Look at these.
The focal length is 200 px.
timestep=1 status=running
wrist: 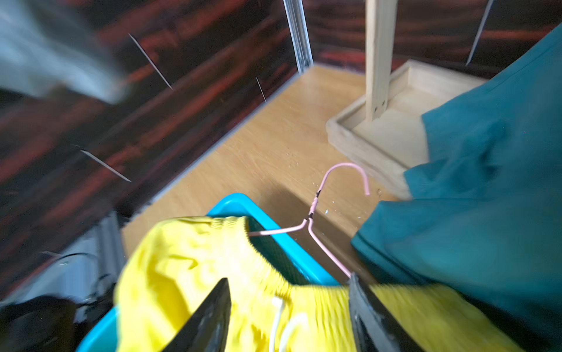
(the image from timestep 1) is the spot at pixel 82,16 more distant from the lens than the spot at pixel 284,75 no
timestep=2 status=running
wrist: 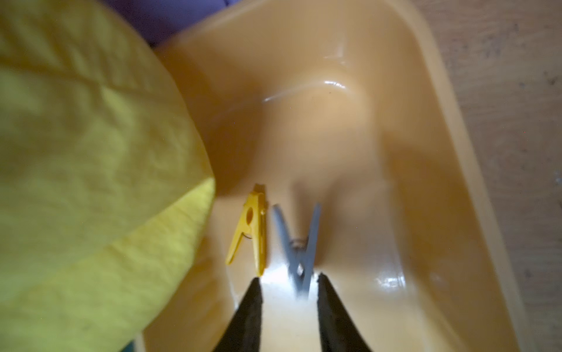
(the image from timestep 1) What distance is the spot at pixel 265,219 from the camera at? approx. 25.8 centimeters
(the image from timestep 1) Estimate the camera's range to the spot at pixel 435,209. approx. 23.1 centimeters
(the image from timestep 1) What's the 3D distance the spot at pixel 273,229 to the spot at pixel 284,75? approx. 60.2 centimeters
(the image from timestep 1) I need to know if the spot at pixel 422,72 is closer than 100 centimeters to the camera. yes
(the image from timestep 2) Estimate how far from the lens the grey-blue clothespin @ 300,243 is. approx. 13.9 centimeters
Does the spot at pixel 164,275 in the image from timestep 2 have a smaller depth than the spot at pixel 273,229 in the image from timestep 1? yes
